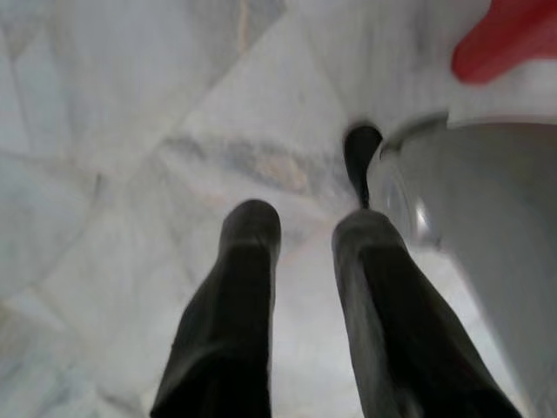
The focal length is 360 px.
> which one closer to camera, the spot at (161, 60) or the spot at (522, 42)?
the spot at (522, 42)
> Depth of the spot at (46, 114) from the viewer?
approx. 68.1 centimetres
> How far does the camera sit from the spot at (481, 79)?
approx. 55.3 centimetres
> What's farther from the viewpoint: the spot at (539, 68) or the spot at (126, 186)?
the spot at (126, 186)
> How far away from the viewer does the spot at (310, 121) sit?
approx. 61.7 centimetres
